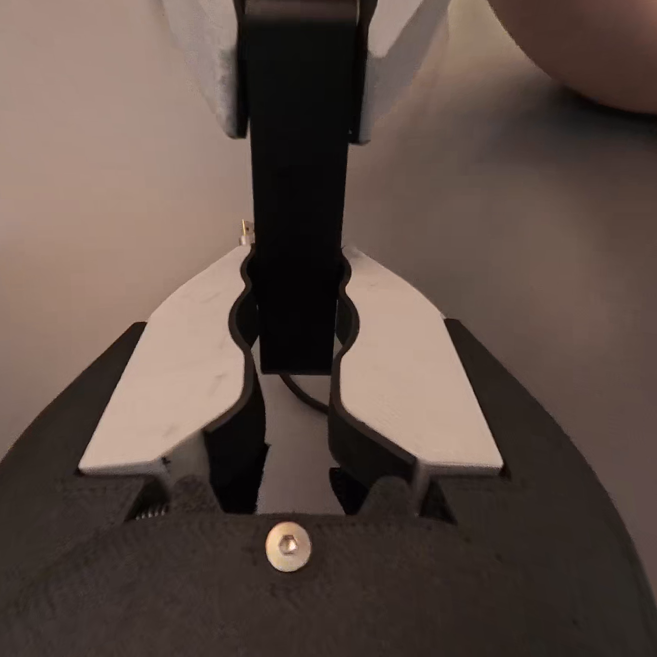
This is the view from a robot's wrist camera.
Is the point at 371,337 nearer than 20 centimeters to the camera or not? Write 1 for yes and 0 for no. 1
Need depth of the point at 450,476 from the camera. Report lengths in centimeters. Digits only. 7
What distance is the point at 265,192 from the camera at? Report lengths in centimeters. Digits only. 9
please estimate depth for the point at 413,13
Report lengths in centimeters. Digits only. 8
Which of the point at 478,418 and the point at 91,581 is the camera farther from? point at 478,418
